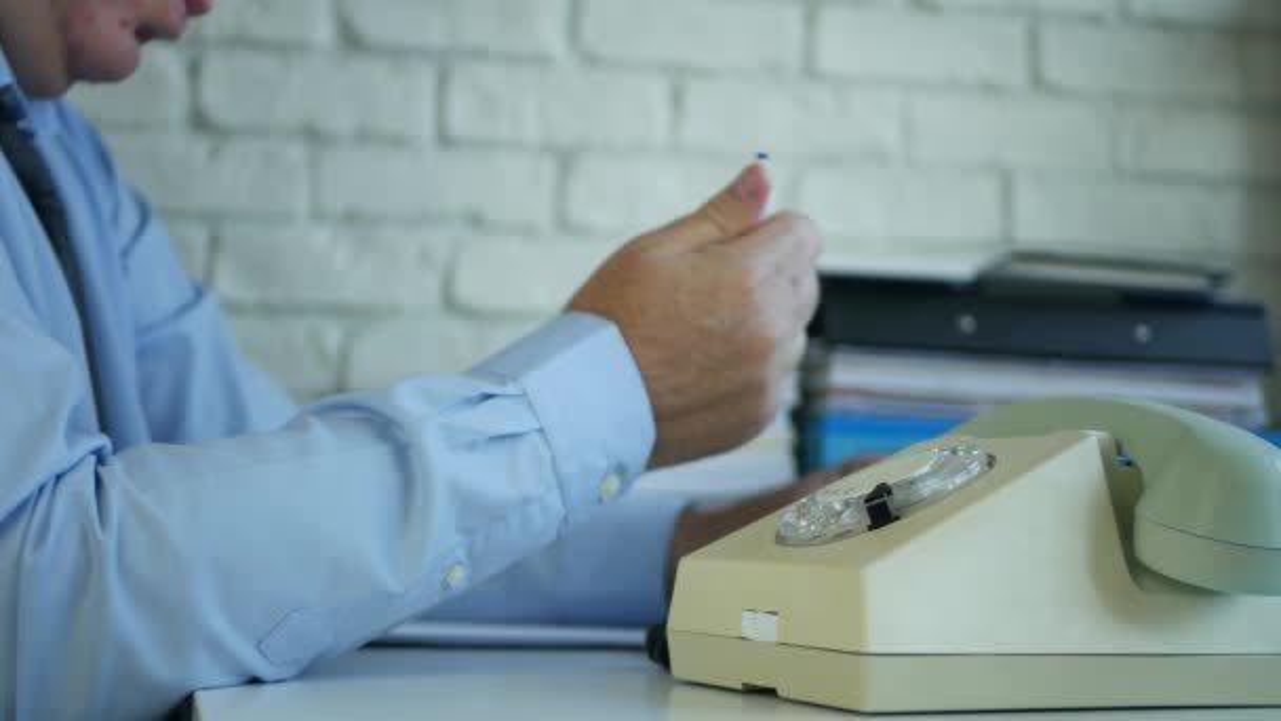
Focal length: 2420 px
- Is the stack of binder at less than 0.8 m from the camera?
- no
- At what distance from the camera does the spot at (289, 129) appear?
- about 1.61 m
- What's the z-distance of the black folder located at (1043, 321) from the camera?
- about 1.52 m
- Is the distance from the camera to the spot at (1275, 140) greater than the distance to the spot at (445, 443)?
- yes
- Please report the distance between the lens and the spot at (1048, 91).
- about 1.70 m
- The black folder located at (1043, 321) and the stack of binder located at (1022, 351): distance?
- about 0.02 m
